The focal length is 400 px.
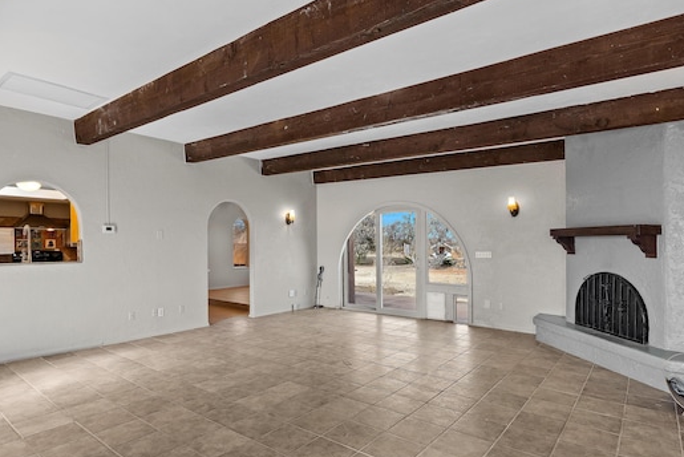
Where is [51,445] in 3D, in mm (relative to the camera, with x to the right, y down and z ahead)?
(-2142, 1600, 2792)

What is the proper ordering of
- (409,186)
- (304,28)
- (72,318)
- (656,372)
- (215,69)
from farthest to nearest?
1. (409,186)
2. (72,318)
3. (656,372)
4. (215,69)
5. (304,28)

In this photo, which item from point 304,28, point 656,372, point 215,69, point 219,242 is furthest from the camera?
point 219,242

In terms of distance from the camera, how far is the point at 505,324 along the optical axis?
675 cm

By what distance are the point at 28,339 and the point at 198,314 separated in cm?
240

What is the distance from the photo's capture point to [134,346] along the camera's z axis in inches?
220

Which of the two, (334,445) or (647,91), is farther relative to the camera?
(647,91)

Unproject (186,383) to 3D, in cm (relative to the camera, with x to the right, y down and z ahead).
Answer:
(-166, 165, 411)

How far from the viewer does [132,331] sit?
19.2 ft

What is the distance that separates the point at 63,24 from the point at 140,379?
133 inches

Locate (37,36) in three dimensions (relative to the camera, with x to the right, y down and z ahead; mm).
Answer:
(-2354, -1477, 3098)

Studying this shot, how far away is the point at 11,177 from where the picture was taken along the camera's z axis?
15.7ft

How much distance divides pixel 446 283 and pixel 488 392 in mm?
3712

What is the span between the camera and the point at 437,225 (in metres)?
7.67

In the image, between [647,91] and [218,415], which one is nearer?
[218,415]

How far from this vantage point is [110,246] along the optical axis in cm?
565

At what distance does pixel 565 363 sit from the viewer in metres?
4.87

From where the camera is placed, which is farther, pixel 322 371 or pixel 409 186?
pixel 409 186

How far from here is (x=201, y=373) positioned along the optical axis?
4409mm

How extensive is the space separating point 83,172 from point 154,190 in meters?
1.01

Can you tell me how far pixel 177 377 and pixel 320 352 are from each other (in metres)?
1.85

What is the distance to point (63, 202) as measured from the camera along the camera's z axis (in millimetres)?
9901

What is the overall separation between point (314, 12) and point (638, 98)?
373 centimetres
